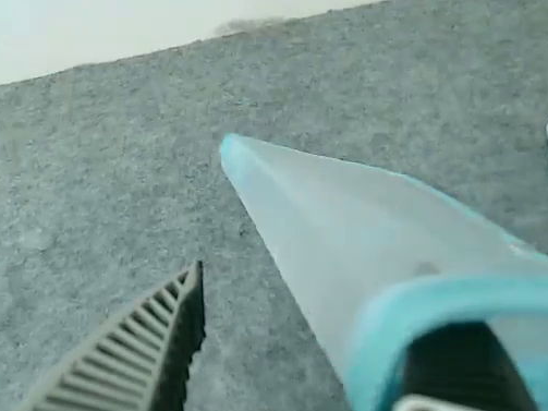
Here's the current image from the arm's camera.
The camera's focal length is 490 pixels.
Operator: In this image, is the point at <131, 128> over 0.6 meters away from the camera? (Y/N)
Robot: N.
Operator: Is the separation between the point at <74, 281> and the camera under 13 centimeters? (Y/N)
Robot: N.
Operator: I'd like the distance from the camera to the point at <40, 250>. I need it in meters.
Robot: Approximately 0.318 meters.
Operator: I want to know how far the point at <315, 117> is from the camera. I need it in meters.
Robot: Approximately 0.375 meters.
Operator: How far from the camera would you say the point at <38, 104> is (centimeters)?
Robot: Approximately 42.0 centimeters.
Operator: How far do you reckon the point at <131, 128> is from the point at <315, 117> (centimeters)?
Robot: Approximately 14.7 centimeters.
